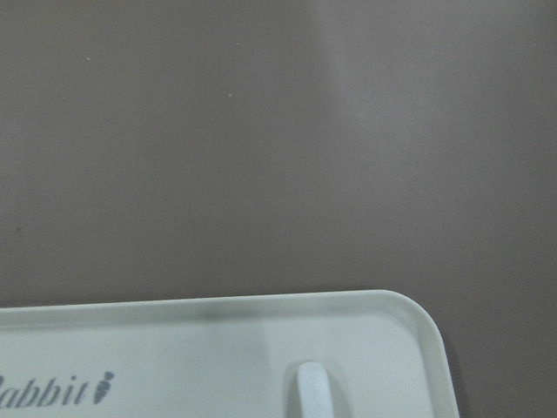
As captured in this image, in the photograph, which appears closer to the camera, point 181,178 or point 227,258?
point 227,258

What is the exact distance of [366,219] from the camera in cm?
28.2

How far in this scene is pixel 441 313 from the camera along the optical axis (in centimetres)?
25.6

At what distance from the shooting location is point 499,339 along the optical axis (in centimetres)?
25.1

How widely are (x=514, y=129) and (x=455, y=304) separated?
160mm

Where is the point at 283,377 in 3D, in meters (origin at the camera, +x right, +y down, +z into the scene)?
(0.003, 0.096, 0.233)

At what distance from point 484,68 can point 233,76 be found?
21.6 centimetres

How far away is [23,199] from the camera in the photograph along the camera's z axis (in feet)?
0.901

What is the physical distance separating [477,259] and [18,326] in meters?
0.291

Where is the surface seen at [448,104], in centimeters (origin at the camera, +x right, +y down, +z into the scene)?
(13.8, -8.7, 33.0)

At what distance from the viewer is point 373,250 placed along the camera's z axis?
0.892ft

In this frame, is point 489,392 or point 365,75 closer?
point 489,392

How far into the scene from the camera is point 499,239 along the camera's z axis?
0.921 ft

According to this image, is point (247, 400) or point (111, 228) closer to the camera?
point (247, 400)

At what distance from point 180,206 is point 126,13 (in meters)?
0.200

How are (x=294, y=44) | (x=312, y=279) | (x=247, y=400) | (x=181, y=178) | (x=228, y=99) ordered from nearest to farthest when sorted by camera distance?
(x=247, y=400), (x=312, y=279), (x=181, y=178), (x=228, y=99), (x=294, y=44)

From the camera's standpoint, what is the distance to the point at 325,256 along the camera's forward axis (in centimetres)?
26.8

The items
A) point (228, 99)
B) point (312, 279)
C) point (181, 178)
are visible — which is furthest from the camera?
point (228, 99)

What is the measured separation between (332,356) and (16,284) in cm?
19.9

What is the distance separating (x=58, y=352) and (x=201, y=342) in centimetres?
8.2

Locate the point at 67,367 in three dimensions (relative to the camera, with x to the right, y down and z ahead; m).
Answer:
(-0.120, 0.089, 0.230)

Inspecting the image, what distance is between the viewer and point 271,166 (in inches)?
11.66

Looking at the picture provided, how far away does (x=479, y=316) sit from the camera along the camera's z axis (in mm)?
256
